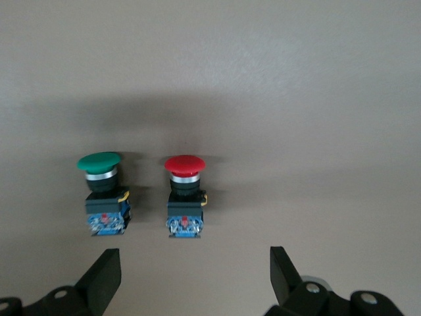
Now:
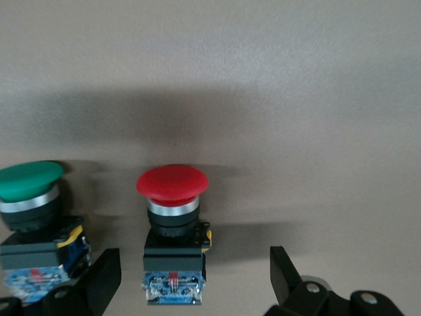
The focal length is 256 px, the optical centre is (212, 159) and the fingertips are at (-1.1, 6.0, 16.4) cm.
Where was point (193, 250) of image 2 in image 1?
[196, 203]
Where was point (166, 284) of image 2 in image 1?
[180, 224]
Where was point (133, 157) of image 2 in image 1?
[160, 149]
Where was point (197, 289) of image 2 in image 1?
[198, 228]
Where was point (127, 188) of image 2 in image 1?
[156, 169]
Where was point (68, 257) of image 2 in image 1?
[122, 209]
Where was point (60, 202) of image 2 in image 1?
[117, 176]
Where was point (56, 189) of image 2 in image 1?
[116, 169]
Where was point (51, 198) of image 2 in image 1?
[113, 174]
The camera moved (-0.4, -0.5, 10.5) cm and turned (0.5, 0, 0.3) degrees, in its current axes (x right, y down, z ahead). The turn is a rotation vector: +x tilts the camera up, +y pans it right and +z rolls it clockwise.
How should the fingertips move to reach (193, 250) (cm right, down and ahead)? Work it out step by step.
Same point in image 1: (196, 203)
Lens distortion: small
Corrected for the turn = (196, 203) rotated by (-0.5, 0, -0.3) degrees = (196, 205)
Parallax in y = 205 - 250 = -45 px
Pixels from centre = 205 - 159 = 46 px
Depth = (focal length * move down - pixels from centre * move ahead) / parallax = (256 * (-0.5) - 46 * 10.5) / (-45) = (-128 - 483) / (-45) = -611 / (-45) = 13.6 cm
Right of the camera = (x - centre x) * depth / focal length = (193 - 212) * 13.6 / 256 = -1.0 cm
Down from the camera = (y - centre y) * depth / focal length = (250 - 159) * 13.6 / 256 = 4.8 cm
From the fingertips = (right, down, depth) - fingertips = (-1.0, 4.8, 13.6) - (-1.1, 6.0, 16.4) = (0.1, -1.2, -2.8) cm
Between the fingers? maybe
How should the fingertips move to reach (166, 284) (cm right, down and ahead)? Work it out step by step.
Same point in image 1: (180, 224)
Lens distortion: small
Corrected for the turn = (180, 224) rotated by (-0.5, 0, -0.3) degrees = (180, 227)
Parallax in y = 227 - 284 = -57 px
Pixels from centre = 227 - 159 = 68 px
Depth = (focal length * move down - pixels from centre * move ahead) / parallax = (256 * (-0.5) - 68 * 10.5) / (-57) = (-128 - 714) / (-57) = -842 / (-57) = 14.8 cm
Right of the camera = (x - centre x) * depth / focal length = (166 - 212) * 14.8 / 256 = -2.7 cm
Down from the camera = (y - centre y) * depth / focal length = (284 - 159) * 14.8 / 256 = 7.2 cm
From the fingertips = (right, down, depth) - fingertips = (-2.7, 7.2, 14.8) - (-1.1, 6.0, 16.4) = (-1.6, 1.2, -1.6) cm
Between the fingers? maybe
